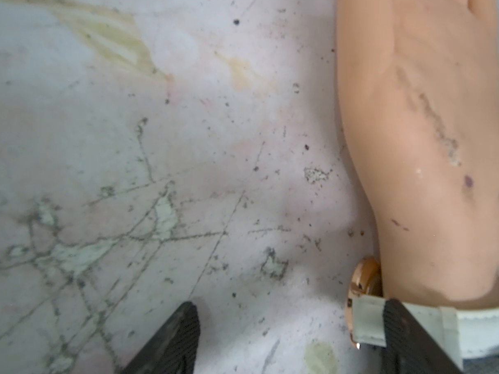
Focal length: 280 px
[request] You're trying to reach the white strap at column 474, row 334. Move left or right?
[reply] Right
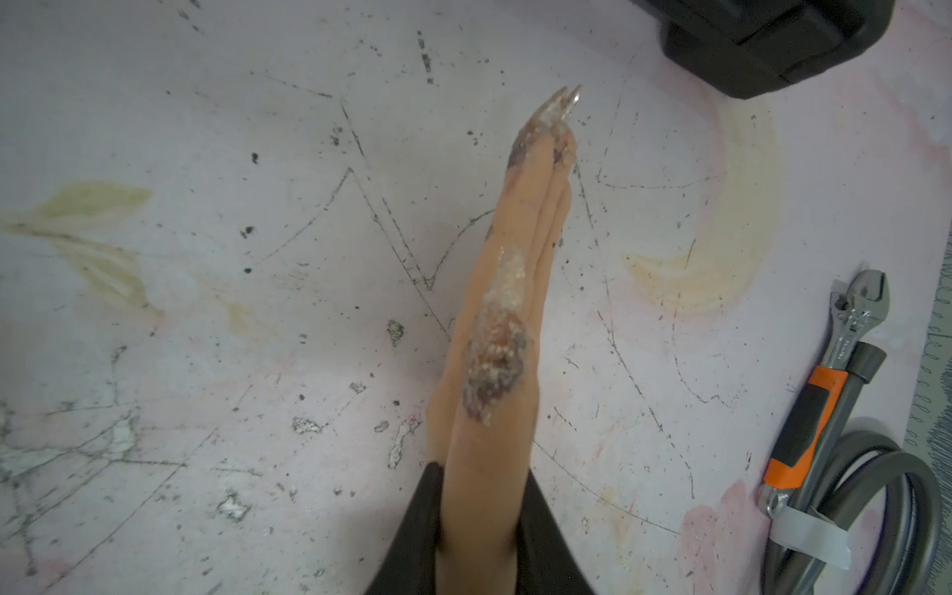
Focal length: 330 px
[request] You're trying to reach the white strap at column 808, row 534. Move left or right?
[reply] Right
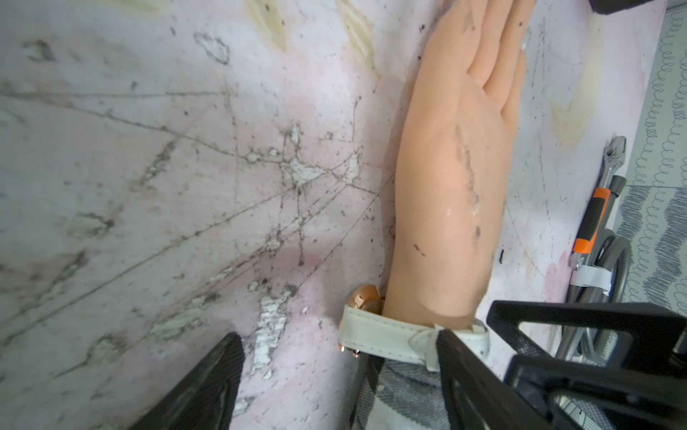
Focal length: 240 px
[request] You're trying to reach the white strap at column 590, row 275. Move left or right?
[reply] Right
